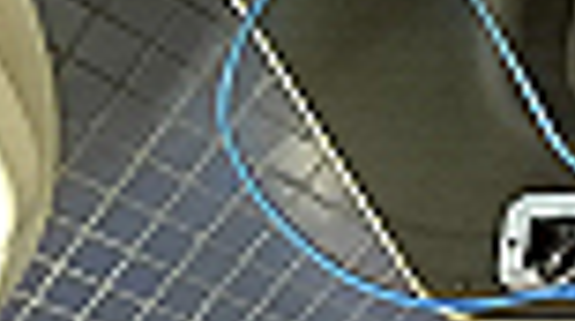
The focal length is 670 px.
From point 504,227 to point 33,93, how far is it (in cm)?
23.7

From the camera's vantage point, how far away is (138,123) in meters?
0.666

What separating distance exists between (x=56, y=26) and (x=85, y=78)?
0.177ft

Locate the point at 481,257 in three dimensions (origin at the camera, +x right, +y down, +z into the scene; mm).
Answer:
(103, 51, 344)

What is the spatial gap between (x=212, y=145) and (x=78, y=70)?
0.143 meters

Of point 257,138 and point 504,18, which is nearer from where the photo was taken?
point 504,18

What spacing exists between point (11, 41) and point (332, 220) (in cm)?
56.4

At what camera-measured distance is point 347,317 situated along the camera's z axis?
803 millimetres

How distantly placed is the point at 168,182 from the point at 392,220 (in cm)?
40.6

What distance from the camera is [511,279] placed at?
13.61 inches

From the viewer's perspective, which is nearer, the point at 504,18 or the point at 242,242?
the point at 504,18

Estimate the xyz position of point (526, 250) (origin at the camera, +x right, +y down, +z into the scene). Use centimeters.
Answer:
(12.6, 4.7, 34.1)

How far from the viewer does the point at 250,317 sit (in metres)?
0.789

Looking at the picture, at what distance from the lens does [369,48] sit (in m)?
0.297

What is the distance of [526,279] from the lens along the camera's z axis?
13.60 inches

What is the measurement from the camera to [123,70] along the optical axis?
0.641 m

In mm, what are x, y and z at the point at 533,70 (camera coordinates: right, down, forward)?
(115, -42, 299)

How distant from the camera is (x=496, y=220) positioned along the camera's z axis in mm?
337

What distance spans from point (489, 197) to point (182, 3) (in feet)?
1.253

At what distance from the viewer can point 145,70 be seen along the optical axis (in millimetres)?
643
